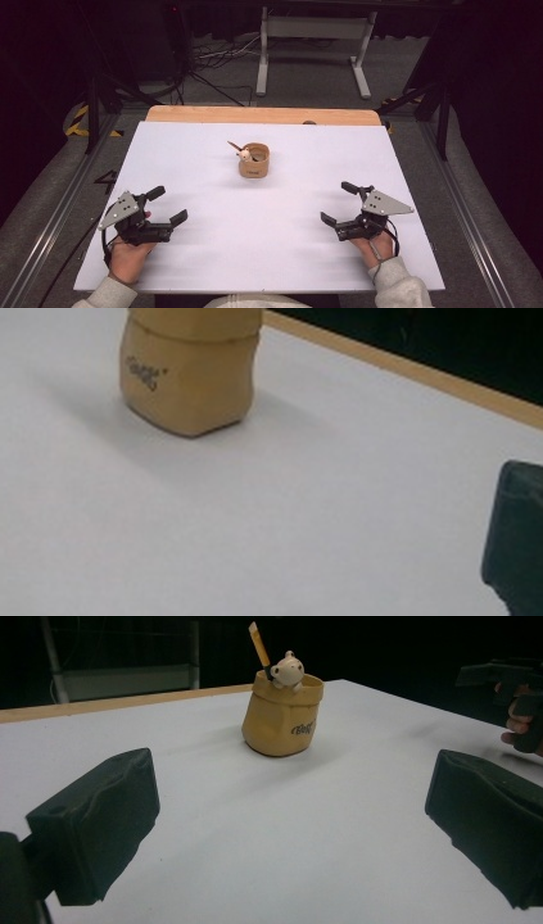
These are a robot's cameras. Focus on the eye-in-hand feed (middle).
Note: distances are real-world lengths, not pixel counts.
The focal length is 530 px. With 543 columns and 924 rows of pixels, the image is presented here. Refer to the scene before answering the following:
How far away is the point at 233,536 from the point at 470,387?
1.074 ft

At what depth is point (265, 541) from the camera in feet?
0.779

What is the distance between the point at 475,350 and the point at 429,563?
6.385ft

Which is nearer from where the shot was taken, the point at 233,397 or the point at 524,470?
the point at 524,470

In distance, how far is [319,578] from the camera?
0.223 metres

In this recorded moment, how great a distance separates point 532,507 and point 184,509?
181mm

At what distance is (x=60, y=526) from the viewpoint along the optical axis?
22.0cm

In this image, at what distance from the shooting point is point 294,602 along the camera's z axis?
0.208m

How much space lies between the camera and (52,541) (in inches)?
8.30

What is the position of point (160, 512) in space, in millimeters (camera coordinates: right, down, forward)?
(-52, 23, 241)

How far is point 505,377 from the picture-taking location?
78.87 inches

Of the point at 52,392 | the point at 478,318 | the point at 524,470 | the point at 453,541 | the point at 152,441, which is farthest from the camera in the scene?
the point at 478,318

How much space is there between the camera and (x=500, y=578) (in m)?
0.090

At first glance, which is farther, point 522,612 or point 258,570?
point 258,570

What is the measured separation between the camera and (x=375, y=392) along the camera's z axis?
15.91 inches

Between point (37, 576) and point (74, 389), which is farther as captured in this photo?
point (74, 389)

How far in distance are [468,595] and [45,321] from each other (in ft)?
1.289

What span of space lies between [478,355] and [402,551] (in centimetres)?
194.1

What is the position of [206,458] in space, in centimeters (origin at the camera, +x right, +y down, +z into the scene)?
(-3.6, -0.2, 28.8)

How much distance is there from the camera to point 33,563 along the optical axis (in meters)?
0.199

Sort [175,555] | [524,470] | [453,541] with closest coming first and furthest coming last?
[524,470], [175,555], [453,541]

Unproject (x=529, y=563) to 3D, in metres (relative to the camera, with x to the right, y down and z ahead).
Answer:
(0.036, 0.015, 0.085)

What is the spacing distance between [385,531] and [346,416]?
0.394ft
